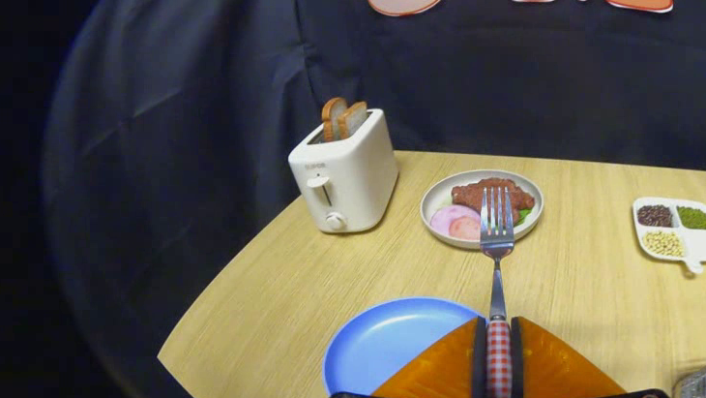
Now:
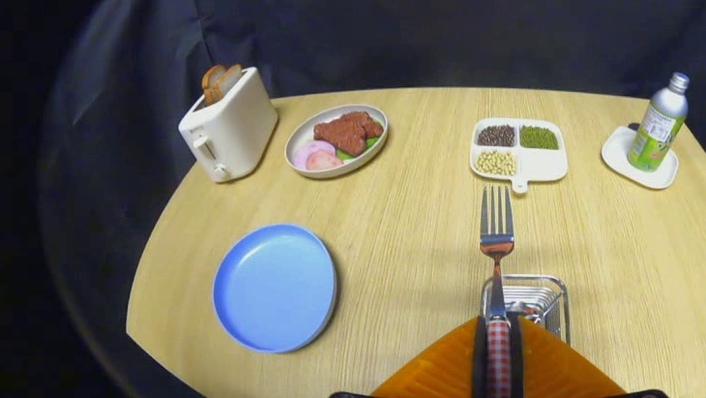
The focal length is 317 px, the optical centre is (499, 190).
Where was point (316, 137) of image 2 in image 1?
[456, 201]
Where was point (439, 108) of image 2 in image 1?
[585, 182]
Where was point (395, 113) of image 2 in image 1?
[540, 185]
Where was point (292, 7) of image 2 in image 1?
[411, 50]
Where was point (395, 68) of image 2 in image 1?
[526, 135]
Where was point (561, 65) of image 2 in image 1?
[693, 142]
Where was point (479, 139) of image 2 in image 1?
[640, 219]
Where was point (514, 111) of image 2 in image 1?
[662, 190]
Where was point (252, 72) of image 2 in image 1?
[379, 113]
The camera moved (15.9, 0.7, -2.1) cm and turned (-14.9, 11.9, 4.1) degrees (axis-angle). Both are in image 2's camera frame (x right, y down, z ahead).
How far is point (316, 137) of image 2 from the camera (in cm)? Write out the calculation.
In image 1: (456, 201)
Lens distortion: too large to triangulate
Depth ≈ 52.3 cm
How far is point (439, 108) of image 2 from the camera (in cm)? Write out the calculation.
In image 1: (585, 182)
Lens distortion: too large to triangulate
Depth ≈ 62.6 cm
